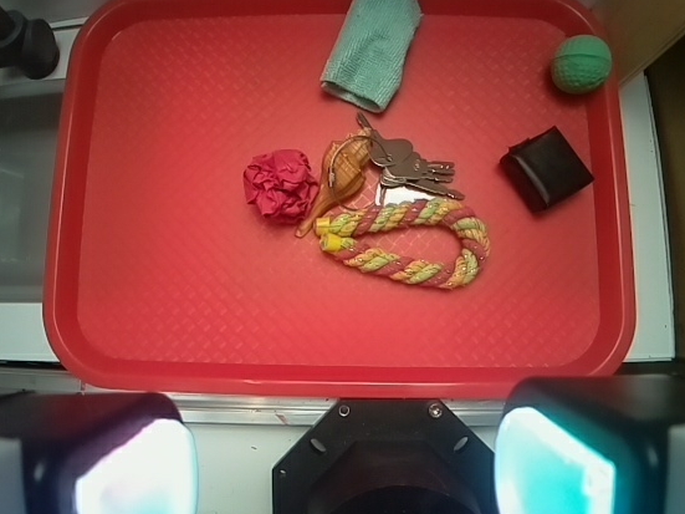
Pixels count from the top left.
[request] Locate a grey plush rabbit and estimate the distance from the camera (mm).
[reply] I can't see the grey plush rabbit here.
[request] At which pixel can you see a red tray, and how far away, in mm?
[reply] 114,326, 285 mm
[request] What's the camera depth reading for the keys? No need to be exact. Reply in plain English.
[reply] Maybe 294 mm.
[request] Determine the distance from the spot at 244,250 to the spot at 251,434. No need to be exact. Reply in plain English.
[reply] Around 130 mm, point to point.
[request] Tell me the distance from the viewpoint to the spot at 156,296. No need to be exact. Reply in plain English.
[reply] It's 288 mm away.
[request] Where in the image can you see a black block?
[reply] 548,167
